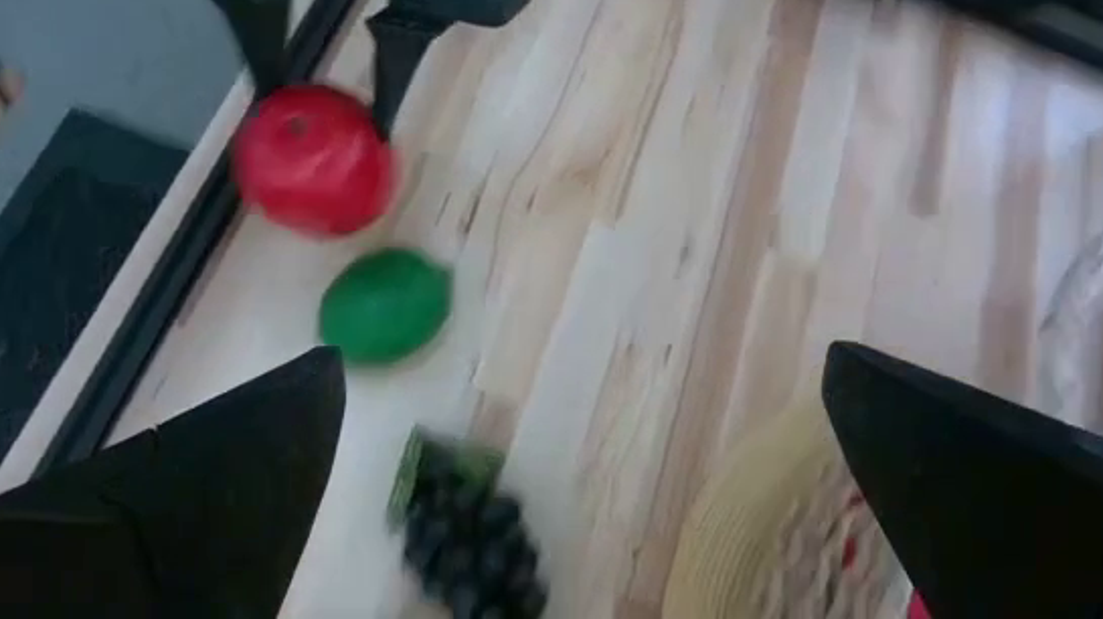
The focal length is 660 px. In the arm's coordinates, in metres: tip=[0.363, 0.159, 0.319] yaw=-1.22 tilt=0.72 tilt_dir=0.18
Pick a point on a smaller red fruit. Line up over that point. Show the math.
Smaller red fruit: at (312, 154)
Going straight down, the gripper lands at: (469, 471)
Error right in the image ~ -0.089 m
Error up in the image ~ 0.147 m
Image right, in the arm's axes = (cos(yaw), sin(yaw)) = (cos(-1.22), sin(-1.22)) = (0.344, -0.939)
Image up, in the arm's axes = (-sin(yaw), cos(yaw)) = (0.939, 0.344)
Move = error right * image right + error up * image up = -0.089 * (0.344, -0.939) + 0.147 * (0.939, 0.344) = (0.107, 0.134) m
Goal = tip + move = (0.363, 0.159) + (0.107, 0.134) = (0.470, 0.293) m
Distance to move = sqrt(0.107**2 + 0.134**2) = 0.171 m
Lined up before the move (within 0.02 m)? 0.171 >= 0.02, so no
